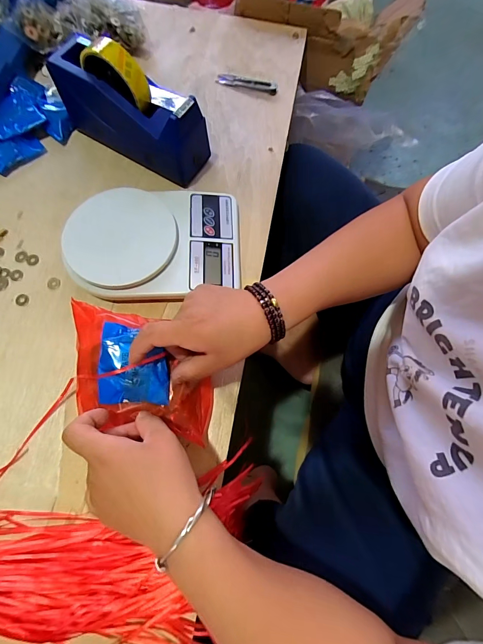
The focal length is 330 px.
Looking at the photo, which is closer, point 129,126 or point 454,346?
point 454,346

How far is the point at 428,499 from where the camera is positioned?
0.235 meters

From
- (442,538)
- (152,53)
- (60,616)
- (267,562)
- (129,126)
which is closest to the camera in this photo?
(442,538)

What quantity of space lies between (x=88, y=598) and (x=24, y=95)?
0.633m

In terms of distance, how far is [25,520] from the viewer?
334mm

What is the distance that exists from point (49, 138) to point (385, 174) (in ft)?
3.001

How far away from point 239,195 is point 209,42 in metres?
0.305

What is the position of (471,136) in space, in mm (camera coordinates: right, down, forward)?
(733, -589, 1043)

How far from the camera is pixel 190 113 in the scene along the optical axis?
389 millimetres

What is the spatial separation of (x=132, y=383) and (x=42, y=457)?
0.147 m

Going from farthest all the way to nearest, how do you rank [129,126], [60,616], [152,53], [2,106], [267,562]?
1. [152,53]
2. [2,106]
3. [129,126]
4. [60,616]
5. [267,562]

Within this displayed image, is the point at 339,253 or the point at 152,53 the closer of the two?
the point at 339,253

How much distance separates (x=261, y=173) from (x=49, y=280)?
32.5cm

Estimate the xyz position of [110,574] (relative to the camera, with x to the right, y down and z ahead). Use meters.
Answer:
(-0.124, 0.238, 0.310)

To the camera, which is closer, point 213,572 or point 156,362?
point 213,572

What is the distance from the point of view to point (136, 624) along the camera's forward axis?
299 millimetres

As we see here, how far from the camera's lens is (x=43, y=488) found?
13.62 inches

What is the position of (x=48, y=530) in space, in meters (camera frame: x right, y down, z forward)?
(-0.194, 0.209, 0.329)

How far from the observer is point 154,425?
11.20 inches

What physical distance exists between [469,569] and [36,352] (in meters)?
0.438

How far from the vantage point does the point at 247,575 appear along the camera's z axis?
23.3 cm

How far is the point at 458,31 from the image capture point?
4.063 feet

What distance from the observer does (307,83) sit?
0.644 metres
